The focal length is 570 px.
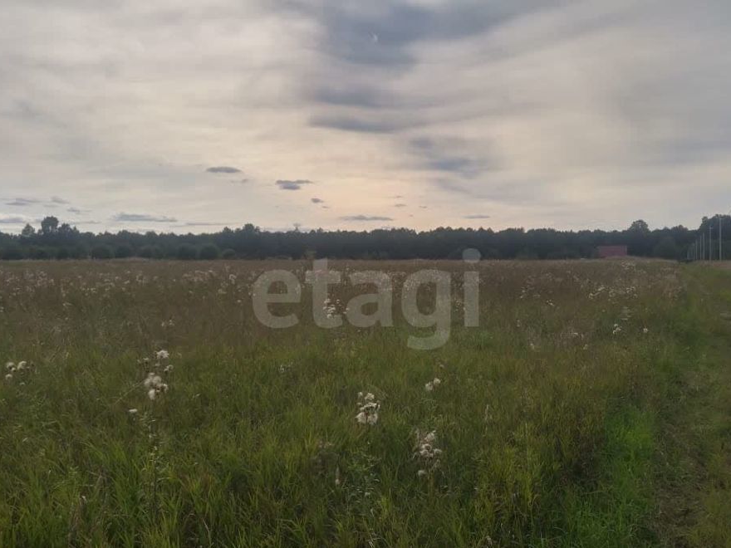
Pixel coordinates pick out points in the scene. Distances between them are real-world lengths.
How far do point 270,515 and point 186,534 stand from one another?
429 mm

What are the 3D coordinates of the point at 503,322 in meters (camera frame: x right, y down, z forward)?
(2.27, 0.80, 9.34)

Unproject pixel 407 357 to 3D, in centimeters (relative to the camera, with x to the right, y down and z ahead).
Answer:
(47, 93, 634)

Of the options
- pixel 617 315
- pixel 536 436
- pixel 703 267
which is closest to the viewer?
pixel 536 436

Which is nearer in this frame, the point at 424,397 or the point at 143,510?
the point at 143,510

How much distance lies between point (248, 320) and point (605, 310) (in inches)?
269

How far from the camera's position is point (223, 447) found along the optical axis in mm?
3649

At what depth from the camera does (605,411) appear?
4674 mm

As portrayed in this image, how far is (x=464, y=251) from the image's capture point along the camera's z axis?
59672 mm

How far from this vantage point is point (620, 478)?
12.1 ft

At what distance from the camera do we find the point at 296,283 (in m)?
13.3

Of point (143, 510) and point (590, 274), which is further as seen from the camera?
point (590, 274)

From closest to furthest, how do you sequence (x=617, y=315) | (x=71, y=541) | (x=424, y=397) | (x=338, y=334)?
(x=71, y=541), (x=424, y=397), (x=338, y=334), (x=617, y=315)

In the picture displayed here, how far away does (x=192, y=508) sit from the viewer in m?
3.03

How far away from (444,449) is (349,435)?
0.64 m

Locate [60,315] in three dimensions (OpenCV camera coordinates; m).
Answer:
(-4.98, 0.67, 9.33)

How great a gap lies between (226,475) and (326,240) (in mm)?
58903

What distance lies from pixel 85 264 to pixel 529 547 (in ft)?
80.0

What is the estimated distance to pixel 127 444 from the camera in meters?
3.71

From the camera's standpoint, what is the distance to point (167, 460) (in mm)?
3455

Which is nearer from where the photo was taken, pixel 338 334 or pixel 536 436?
pixel 536 436

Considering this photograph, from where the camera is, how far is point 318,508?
3.07 meters

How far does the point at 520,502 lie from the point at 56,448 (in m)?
2.89
